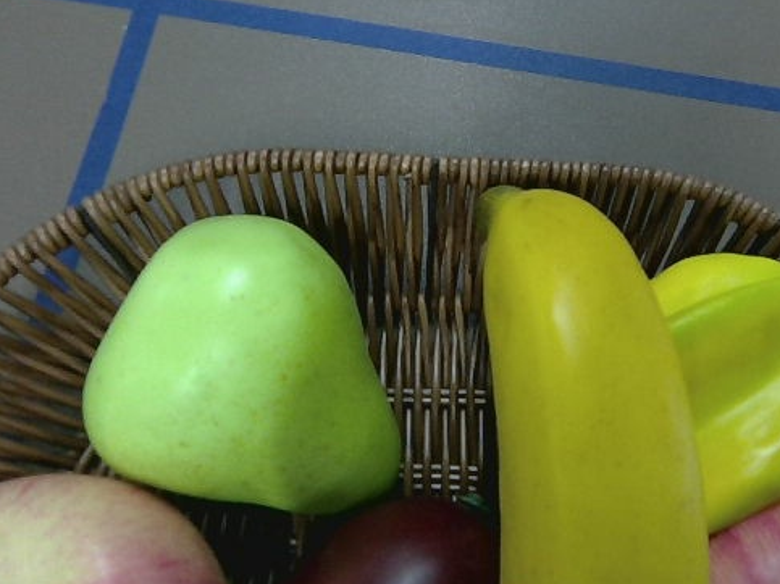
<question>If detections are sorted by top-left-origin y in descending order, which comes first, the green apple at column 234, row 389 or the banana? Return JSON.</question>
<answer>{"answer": "the banana"}</answer>
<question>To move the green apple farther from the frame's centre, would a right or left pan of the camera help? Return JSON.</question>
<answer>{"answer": "right"}</answer>
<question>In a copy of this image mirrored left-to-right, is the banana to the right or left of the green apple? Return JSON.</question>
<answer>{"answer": "left"}</answer>
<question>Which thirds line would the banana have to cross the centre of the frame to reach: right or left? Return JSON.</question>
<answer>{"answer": "left"}</answer>
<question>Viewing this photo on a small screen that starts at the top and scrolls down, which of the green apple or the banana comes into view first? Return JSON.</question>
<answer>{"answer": "the green apple"}</answer>
